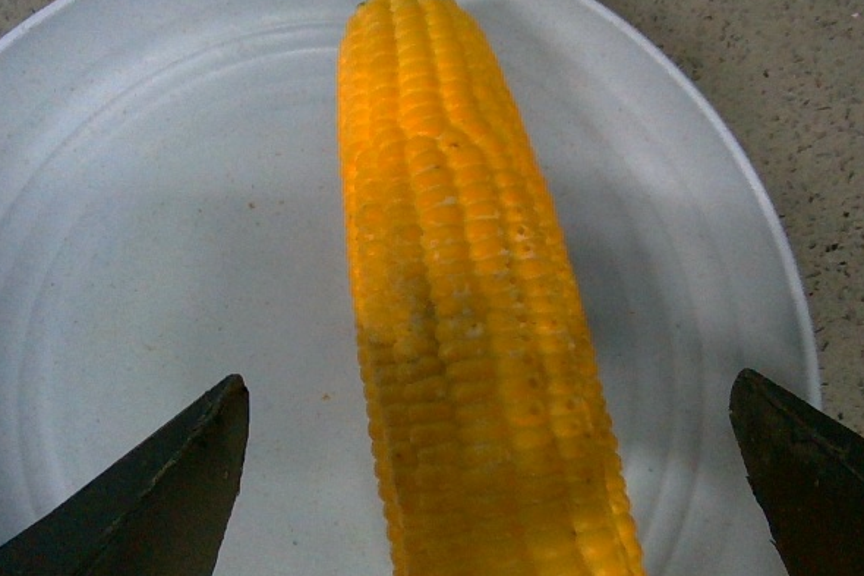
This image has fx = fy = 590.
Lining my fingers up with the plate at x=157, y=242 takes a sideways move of 3.3 inches to the left.
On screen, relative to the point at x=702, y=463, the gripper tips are higher.
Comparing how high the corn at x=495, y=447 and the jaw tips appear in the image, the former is lower.
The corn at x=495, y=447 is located 0.4 inches from the end effector's fingertips.
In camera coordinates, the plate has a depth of 6.1 inches.
